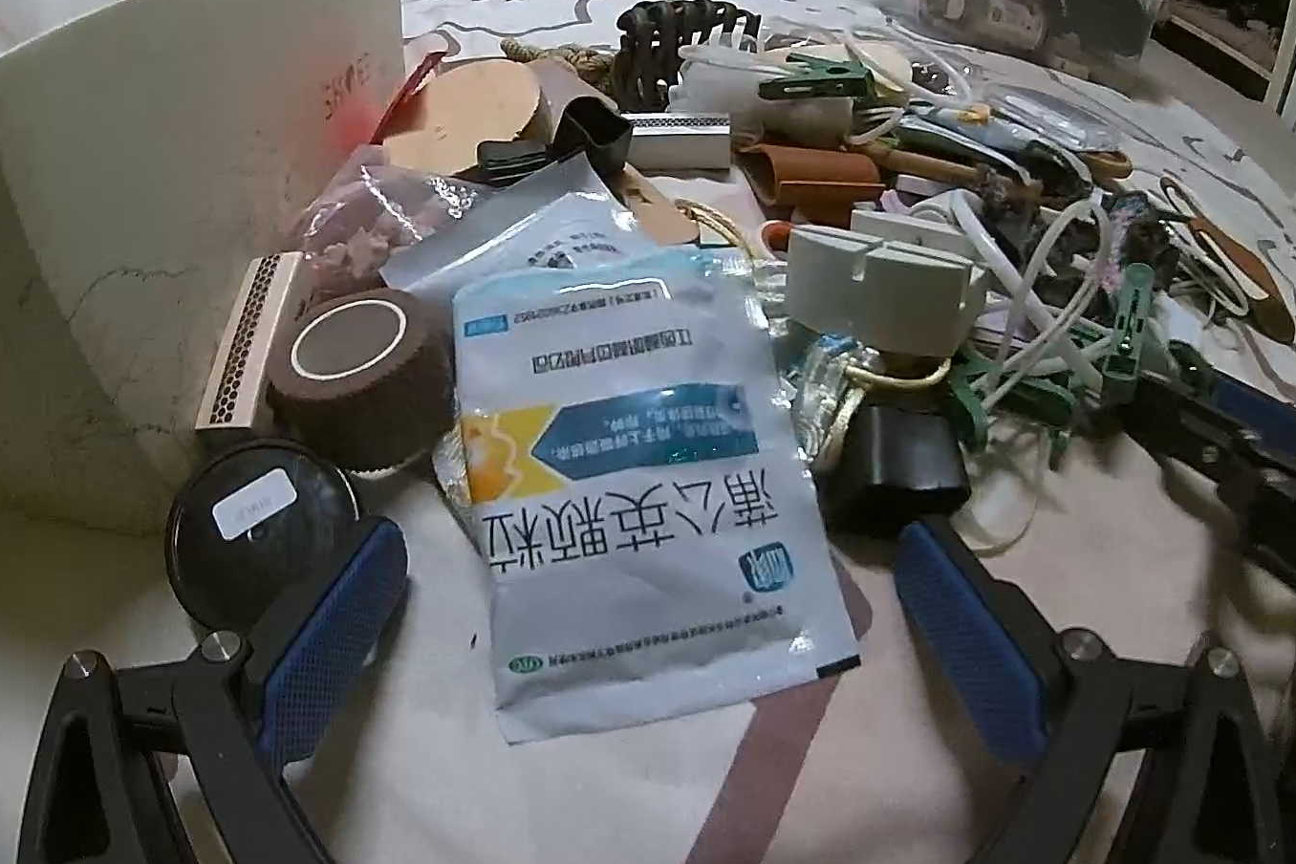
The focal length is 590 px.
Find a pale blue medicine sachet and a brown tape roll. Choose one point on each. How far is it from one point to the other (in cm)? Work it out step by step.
Pale blue medicine sachet: pixel (642, 511), depth ≈ 10.2 cm
Brown tape roll: pixel (358, 377), depth ≈ 11.3 cm
Gap in the image plane ≈ 6.4 cm
Depth gap = 11.3 - 10.2 = 1.1 cm
Straight-line distance = √(gap in the image plane² + depth gap²) = √(6.4² + 1.1²) = 6.5 cm
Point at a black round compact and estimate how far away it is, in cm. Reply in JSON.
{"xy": [256, 529], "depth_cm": 9.5}
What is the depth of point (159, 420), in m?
0.093
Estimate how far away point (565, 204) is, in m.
0.160
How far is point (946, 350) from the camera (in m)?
0.123
